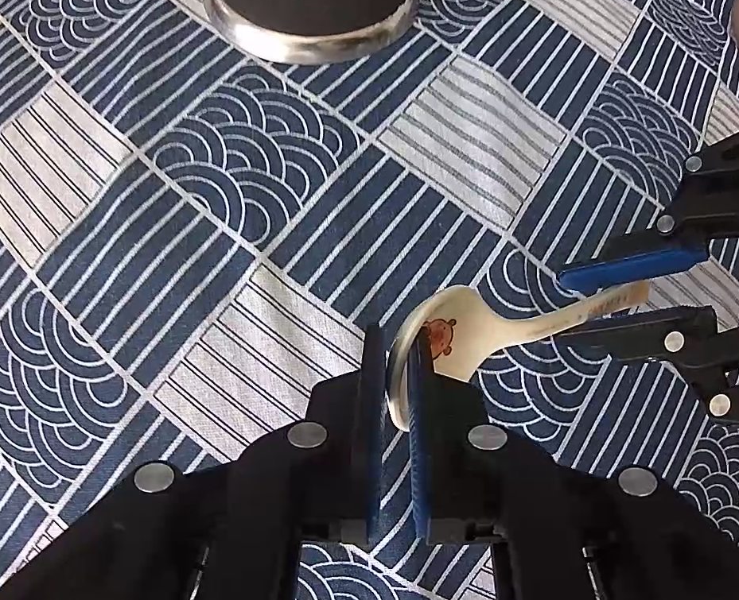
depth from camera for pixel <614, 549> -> Approximately 6.3 centimetres
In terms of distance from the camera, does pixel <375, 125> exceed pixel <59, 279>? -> Yep
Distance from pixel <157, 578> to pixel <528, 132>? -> Approximately 23.7 centimetres
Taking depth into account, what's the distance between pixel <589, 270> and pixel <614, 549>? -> Approximately 13.0 centimetres
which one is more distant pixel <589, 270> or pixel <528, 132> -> Pixel <528, 132>
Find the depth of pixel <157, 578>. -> Approximately 5.8 centimetres
